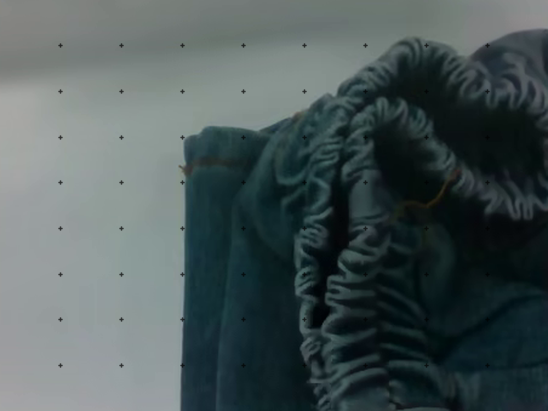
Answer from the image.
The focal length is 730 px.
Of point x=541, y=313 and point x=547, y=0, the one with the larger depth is point x=547, y=0.
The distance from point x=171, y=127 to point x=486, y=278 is 13.5 centimeters.
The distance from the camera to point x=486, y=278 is 23.6 centimeters.
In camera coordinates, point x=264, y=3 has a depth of 31.4 centimeters.
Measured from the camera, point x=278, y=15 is 31.2 centimeters away.
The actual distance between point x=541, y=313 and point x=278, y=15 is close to 16.0 centimeters.
